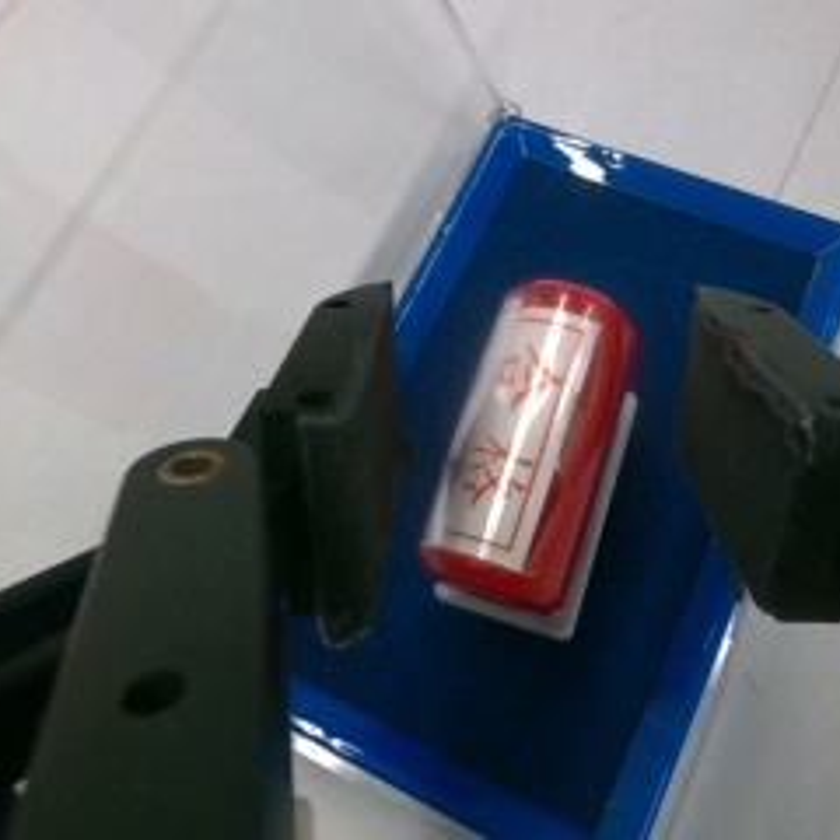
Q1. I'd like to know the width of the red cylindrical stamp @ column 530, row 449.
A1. approximately 2.3 cm

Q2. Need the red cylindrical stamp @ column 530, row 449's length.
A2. approximately 5.0 cm

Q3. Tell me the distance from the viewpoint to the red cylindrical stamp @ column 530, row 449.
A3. approximately 11.3 cm

